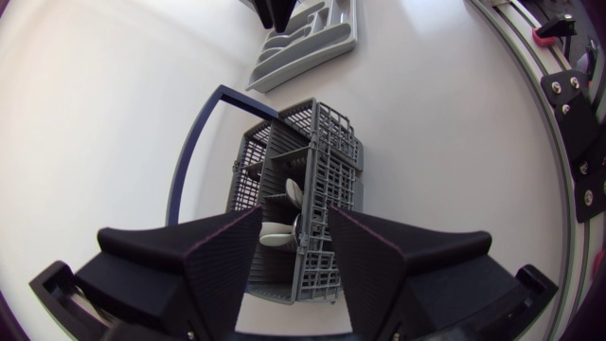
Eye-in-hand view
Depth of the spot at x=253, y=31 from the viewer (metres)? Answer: 1.078 metres
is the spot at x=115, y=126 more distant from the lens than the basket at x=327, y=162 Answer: Yep
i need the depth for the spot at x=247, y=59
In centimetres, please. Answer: 101.2 centimetres
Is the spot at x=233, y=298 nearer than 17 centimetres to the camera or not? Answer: Yep
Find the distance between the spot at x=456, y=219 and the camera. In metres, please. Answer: 0.177 metres
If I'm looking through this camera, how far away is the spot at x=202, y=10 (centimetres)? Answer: 84.7 centimetres
